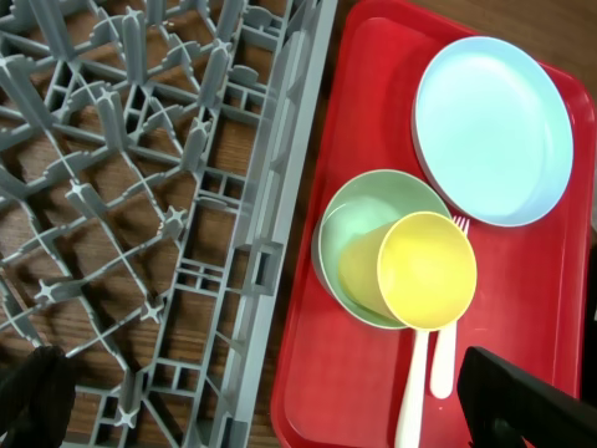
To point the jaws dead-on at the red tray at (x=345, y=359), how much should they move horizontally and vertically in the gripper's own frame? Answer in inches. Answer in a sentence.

The gripper should go 2.6 inches to the right and 6.8 inches down.

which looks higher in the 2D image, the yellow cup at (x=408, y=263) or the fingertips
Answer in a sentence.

The yellow cup at (x=408, y=263) is higher in the 2D image.

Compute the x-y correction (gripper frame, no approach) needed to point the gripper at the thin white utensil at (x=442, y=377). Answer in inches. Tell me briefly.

It's 6.0 inches to the right and 7.8 inches down.

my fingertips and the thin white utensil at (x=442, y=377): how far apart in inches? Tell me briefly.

12.1 inches, roughly.

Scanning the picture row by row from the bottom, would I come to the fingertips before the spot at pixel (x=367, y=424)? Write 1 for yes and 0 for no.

0.

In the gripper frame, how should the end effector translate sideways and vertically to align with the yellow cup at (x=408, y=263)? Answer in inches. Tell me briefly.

Shift 4.4 inches to the right and 3.8 inches down.

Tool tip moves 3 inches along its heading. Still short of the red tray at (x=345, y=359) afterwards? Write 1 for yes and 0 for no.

1

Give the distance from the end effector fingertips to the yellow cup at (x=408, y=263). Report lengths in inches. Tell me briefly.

About 9.9 inches from the yellow cup at (x=408, y=263).

